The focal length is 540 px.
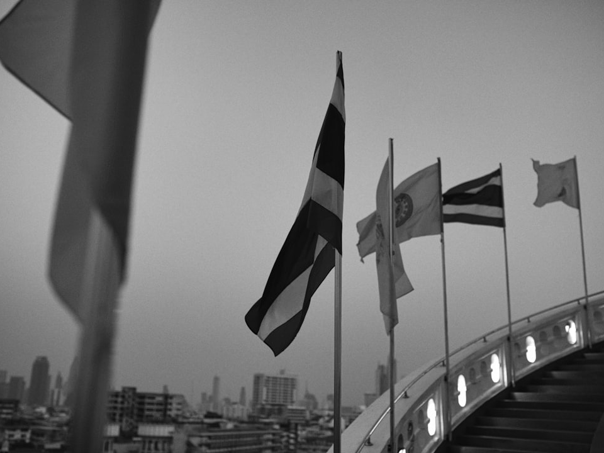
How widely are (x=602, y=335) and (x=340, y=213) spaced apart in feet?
35.3

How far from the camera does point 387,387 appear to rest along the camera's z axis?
9.07 metres

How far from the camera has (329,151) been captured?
17.1 feet

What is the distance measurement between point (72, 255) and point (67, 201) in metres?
0.18

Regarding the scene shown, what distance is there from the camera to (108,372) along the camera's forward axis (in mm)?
1624

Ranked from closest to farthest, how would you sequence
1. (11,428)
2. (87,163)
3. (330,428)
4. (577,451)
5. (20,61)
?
(87,163)
(20,61)
(11,428)
(577,451)
(330,428)

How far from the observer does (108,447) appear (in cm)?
387

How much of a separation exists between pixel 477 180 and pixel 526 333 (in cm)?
339

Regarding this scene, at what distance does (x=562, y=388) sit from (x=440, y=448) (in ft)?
10.5

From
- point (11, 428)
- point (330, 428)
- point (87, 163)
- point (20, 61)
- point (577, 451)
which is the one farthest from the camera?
point (330, 428)

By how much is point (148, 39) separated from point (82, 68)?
26cm

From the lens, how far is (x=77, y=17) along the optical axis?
2.00 m

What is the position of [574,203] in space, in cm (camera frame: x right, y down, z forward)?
(627, -53, 1243)

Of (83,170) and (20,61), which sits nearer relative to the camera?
(83,170)

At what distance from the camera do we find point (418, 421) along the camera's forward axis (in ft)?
24.3

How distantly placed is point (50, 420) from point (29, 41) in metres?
1.54

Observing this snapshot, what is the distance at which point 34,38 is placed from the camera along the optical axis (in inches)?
84.5

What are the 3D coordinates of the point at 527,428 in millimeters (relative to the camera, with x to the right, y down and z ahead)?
(3366, 3008, 8082)

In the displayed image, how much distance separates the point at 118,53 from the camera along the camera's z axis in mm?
1885

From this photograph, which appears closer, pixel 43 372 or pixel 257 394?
pixel 43 372

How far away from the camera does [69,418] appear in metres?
1.60

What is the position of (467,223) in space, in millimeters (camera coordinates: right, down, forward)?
(3110, -64, 10171)

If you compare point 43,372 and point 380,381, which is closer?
point 43,372
